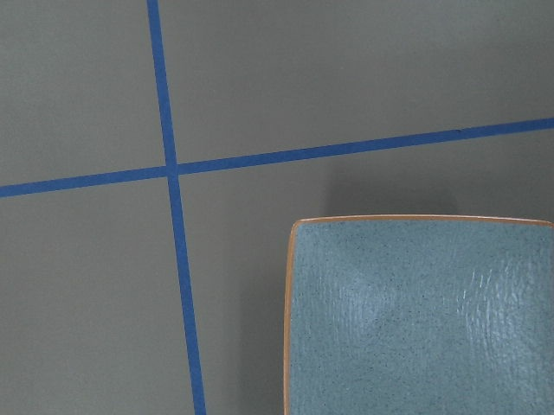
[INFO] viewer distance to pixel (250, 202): 37.1 cm.
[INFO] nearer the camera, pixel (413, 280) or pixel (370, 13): Pixel (413, 280).
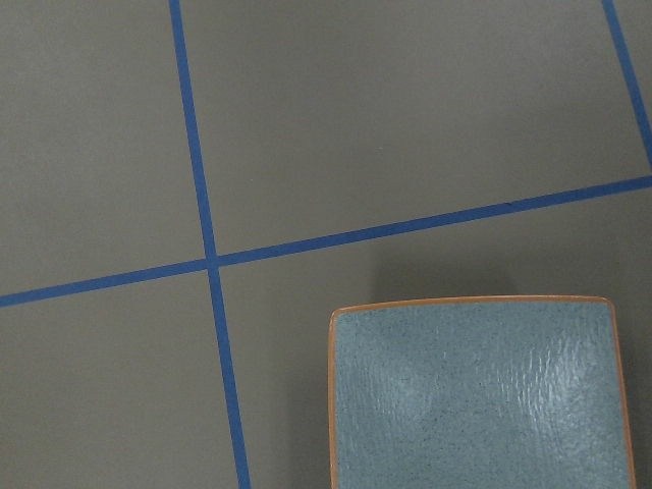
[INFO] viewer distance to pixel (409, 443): 34.8 cm.
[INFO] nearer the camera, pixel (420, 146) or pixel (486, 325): Pixel (486, 325).
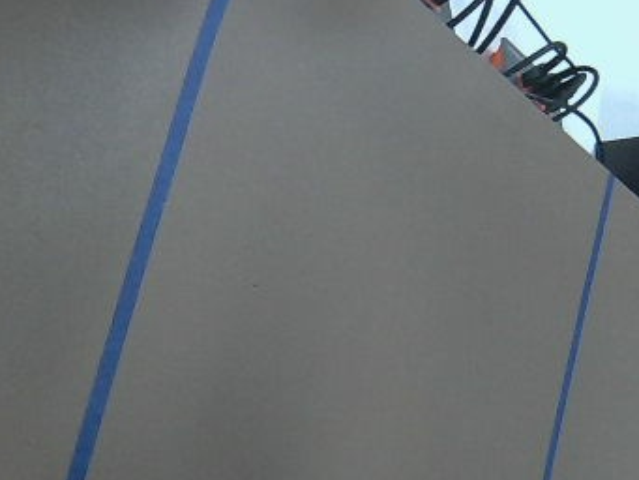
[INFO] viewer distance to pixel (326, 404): 49.6 cm.
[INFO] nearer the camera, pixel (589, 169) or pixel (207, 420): Pixel (207, 420).
